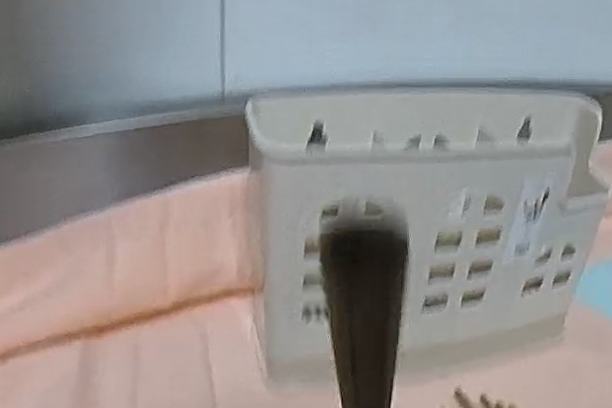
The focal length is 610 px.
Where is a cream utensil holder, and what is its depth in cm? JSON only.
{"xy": [459, 252], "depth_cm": 29.5}
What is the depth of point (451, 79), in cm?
40.8
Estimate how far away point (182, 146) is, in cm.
33.8
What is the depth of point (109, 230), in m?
0.331
